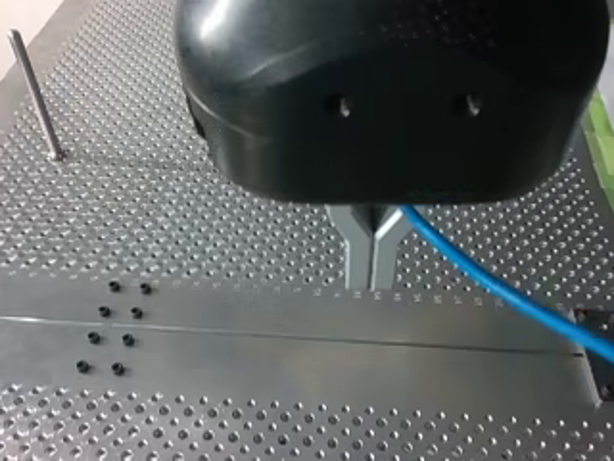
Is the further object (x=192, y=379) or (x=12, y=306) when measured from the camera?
(x=12, y=306)

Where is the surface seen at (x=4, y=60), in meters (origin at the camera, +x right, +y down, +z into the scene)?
(-0.856, -0.481, 1.706)

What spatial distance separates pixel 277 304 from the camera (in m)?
0.562

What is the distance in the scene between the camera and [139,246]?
612mm

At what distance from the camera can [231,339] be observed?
0.533 m

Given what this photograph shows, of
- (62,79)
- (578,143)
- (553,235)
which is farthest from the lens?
(62,79)

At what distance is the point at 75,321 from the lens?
0.544 m

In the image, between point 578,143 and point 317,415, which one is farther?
point 578,143

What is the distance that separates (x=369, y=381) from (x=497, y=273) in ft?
0.621

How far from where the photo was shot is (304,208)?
0.658 metres

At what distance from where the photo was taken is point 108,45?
2.950 ft

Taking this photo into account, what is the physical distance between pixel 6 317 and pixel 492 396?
0.443m

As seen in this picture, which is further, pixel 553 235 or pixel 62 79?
pixel 62 79

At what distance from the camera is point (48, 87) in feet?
2.679

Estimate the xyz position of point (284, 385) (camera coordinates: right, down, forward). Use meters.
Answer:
(-0.019, 0.134, 0.501)

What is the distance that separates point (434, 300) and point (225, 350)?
20.7 centimetres

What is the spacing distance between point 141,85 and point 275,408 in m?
0.528

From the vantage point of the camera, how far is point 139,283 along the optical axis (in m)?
0.577

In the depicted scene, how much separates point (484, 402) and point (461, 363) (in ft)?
0.131

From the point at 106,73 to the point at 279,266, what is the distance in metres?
0.438

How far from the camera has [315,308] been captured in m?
0.559

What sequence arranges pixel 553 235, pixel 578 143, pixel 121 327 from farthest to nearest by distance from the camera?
1. pixel 578 143
2. pixel 553 235
3. pixel 121 327

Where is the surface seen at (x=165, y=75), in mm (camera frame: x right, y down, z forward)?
(-200, -219, 845)
